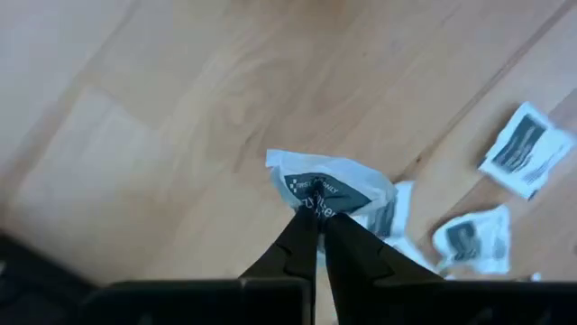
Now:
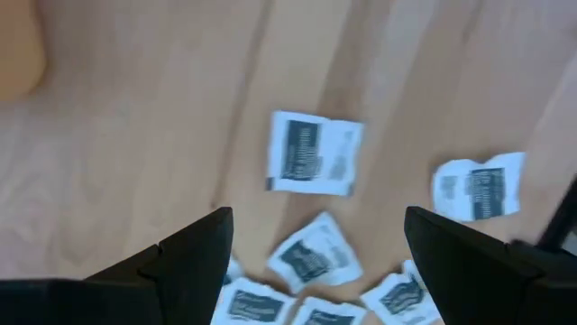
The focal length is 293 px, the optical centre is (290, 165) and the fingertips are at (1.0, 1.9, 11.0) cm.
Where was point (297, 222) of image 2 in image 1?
[476, 205]
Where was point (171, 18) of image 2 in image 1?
out of view
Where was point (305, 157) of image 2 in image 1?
[520, 150]
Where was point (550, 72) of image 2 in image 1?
out of view
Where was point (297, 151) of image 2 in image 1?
[518, 143]
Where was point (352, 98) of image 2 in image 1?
out of view
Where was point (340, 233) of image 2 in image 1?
[508, 229]
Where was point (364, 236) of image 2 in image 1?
[523, 239]
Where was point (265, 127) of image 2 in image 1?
[509, 112]
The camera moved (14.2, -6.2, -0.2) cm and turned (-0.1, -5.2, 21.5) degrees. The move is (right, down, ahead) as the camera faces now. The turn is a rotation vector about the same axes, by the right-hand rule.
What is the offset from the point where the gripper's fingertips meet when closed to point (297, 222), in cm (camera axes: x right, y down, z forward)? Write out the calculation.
Match in image 1: (476, 205)
Lens distortion: small
Corrected for the turn = (476, 205) rotated by (0.1, 5.2, -21.5) degrees = (517, 126)
Parallax in x = 517 - 297 = 220 px
Pixels from centre = 517 - 290 = 227 px
Depth = (focal length · move right - pixels from centre · move ahead) / parallax = (293 · 14.2 - 227 · (-0.2)) / 220 = (4160.6 - (-45.4)) / 220 = 4206 / 220 = 19.1 cm
Right of the camera = (x - centre x) · depth / focal length = (297 - 290) · 19.1 / 293 = 0.5 cm
Down from the camera = (y - centre y) · depth / focal length = (222 - 165) · 19.1 / 293 = 3.7 cm
From the fingertips = (right, down, depth) - fingertips = (0.5, 3.7, 19.1) - (1.0, 1.9, 11.0) = (-0.5, 1.8, 8.1) cm
Would closing now pinch that exact spot? no
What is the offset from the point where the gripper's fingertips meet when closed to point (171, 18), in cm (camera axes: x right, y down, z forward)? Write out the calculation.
Match in image 1: out of view, so can't triangulate
Estimated depth ≈ 15.3 cm
Right of the camera ≈ -6.3 cm
Down from the camera ≈ -7.8 cm
From the fingertips = (right, down, depth) - fingertips = (-6.3, -7.8, 15.3) - (1.0, 1.9, 11.0) = (-7.3, -9.7, 4.3) cm
Would closing now pinch that exact spot? no
